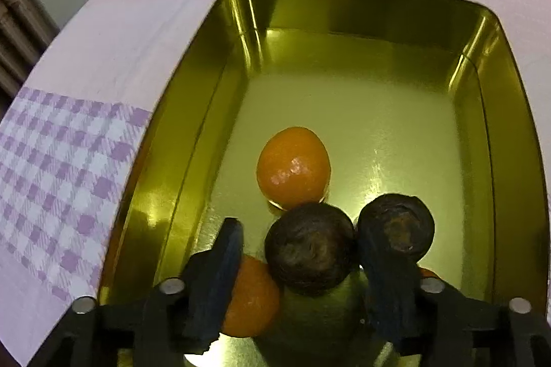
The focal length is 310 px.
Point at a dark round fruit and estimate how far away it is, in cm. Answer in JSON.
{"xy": [310, 246], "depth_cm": 11.8}
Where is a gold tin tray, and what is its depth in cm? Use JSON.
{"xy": [408, 86], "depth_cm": 18.6}
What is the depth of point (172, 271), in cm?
14.1
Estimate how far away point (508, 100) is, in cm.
14.1
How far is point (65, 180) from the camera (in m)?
0.170
